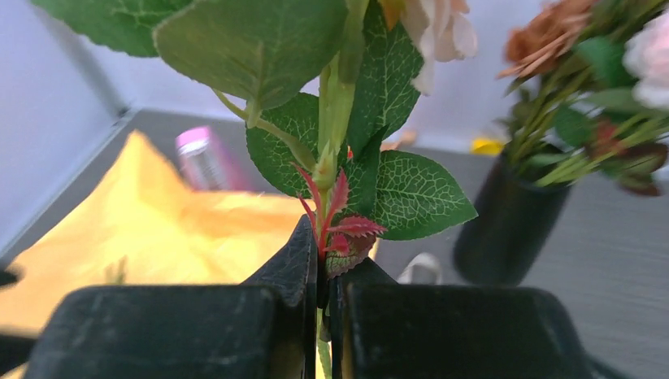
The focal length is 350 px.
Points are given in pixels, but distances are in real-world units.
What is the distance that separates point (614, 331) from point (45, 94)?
1.02 meters

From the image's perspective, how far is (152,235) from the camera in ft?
1.90

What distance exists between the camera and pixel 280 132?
0.318ft

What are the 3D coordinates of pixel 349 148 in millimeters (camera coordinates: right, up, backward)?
(4, 12, -100)

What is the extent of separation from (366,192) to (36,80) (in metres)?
0.83

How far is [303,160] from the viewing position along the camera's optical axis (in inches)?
3.87

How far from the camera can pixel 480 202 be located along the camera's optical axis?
403 millimetres

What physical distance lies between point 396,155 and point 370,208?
0.062ft

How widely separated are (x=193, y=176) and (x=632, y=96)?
1.423 ft

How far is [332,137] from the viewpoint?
91 mm

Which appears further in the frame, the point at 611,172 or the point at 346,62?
the point at 611,172

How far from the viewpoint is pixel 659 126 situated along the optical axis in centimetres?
20.2

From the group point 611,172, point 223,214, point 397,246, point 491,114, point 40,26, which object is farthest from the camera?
point 40,26

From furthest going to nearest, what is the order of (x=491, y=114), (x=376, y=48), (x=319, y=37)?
(x=491, y=114)
(x=376, y=48)
(x=319, y=37)

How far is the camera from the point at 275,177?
0.11m

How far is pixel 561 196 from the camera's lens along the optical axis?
33.0cm

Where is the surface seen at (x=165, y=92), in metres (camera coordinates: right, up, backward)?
(-0.376, 0.216, -0.775)

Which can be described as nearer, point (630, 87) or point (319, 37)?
point (319, 37)

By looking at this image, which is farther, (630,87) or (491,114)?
(491,114)

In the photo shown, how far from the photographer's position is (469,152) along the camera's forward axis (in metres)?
0.64

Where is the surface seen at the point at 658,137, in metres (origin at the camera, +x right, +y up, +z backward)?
(0.193, 0.031, -0.208)

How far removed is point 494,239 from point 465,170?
0.788 ft

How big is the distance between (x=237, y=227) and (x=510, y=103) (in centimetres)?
47.3
